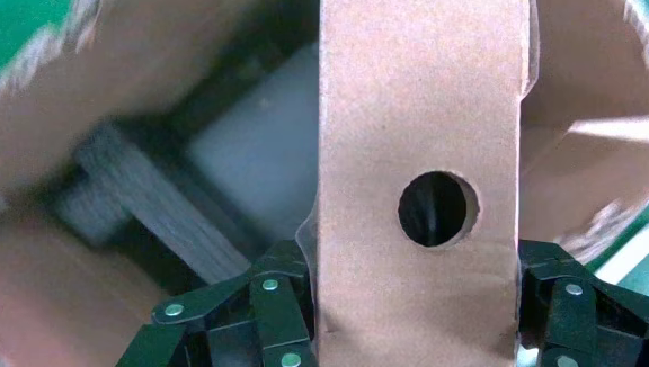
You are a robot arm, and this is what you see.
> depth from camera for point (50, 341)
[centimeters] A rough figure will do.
Somewhere near 32 cm.
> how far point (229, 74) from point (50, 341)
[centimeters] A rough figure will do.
~28 cm
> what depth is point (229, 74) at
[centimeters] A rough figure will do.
50 cm.
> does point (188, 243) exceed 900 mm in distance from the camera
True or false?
false
